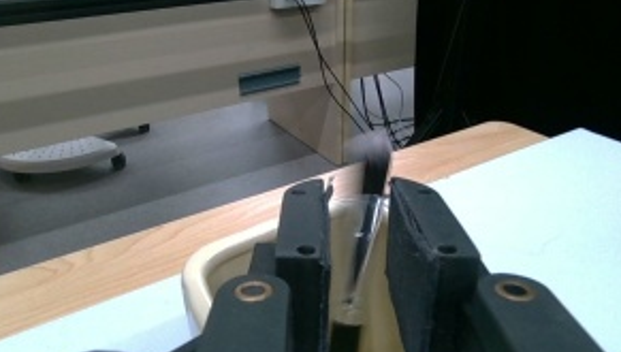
Q1. The surface at <124, 188> is how far from the camera? Answer in a sentence.
A1. It's about 1.7 m away.

Q2. Checking: how far is the surface at <351, 58> from my camera right now? Tell me briefly.
A2. Depth: 1.6 m.

Q3. Guess how far the light wooden desk located at <133, 54> is from the lens. Tell me briefly.
A3. 1.2 m from the camera.

Q4. From the camera, how far is the surface at <466, 124>? Answer in a sentence.
A4. It's about 1.5 m away.

Q5. Which one is deeper in the image, the surface at <65, 314> or the cream ceramic cup located at <214, 272>? Answer in a sentence.
A5. My answer is the surface at <65, 314>.

Q6. Find which of the surface at <534, 237> and the surface at <141, 184> lies farther from the camera. Answer in a sentence.
A6. The surface at <141, 184> is deeper.

